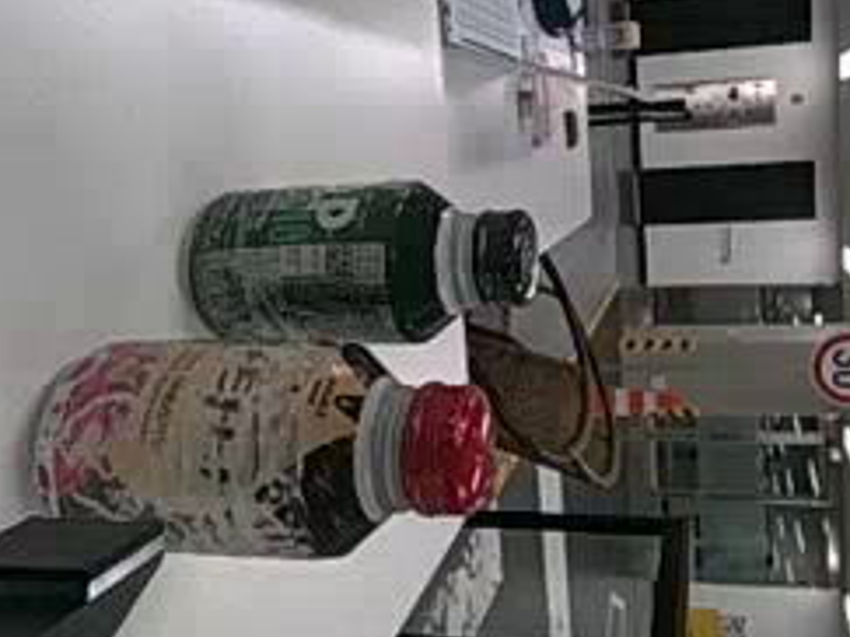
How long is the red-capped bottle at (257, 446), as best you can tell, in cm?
Approximately 13.2 centimetres.

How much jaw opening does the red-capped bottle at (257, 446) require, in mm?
Approximately 57 millimetres.

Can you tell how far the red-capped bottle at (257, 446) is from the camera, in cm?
Approximately 20.3 centimetres.

